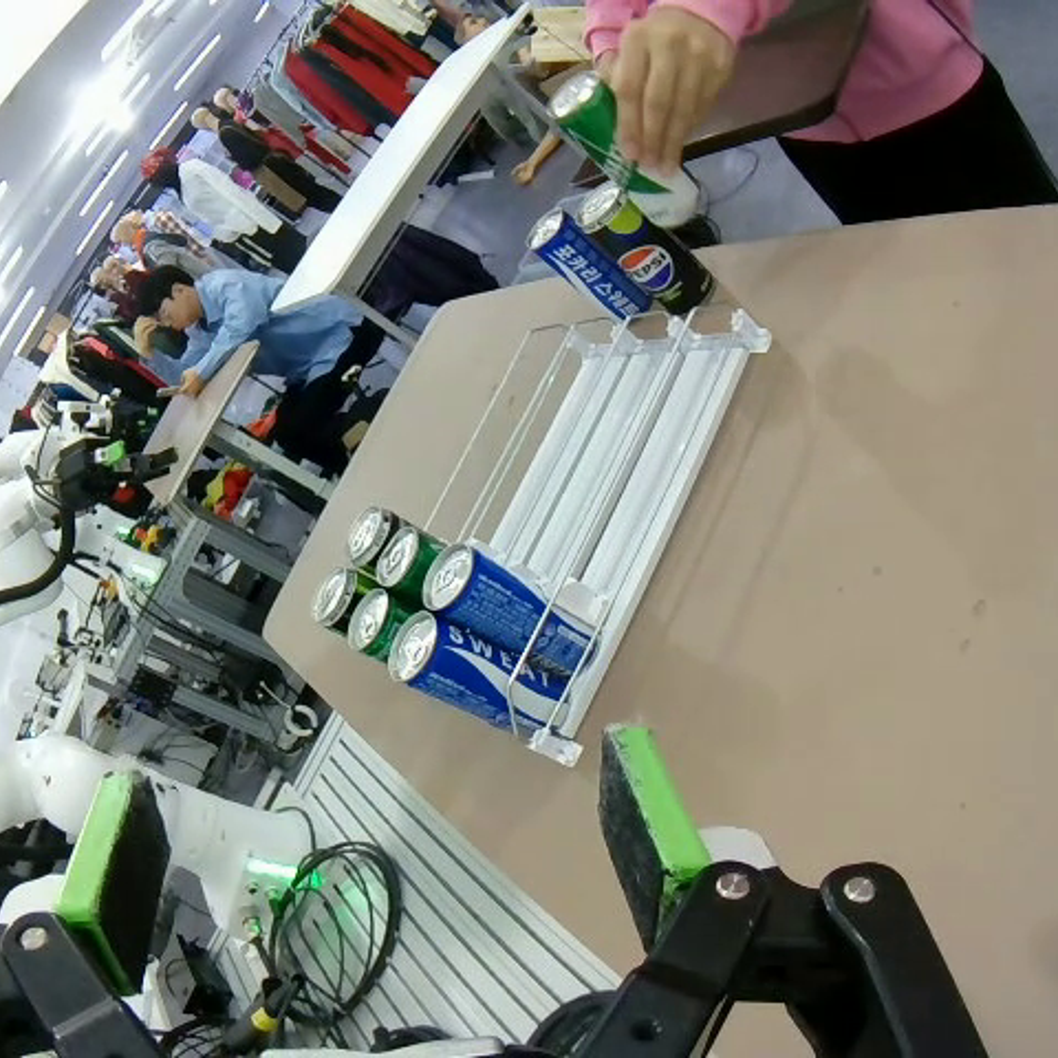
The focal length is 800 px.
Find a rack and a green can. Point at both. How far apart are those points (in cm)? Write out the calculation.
Rack: at (600, 452), depth ≈ 71.4 cm
Green can: at (404, 563), depth ≈ 61.3 cm
Gap in the image plane ≈ 19.9 cm
Depth gap = 71.4 − 61.3 = 10.1 cm
Total distance = √(gap in the image plane² + depth gap²) = √(19.9² + 10.1²) = 22.3 cm
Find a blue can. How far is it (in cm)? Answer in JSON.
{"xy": [556, 236], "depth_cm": 71.3}
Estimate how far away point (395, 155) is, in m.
2.342
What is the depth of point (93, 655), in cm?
279.7
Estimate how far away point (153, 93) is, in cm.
487.6
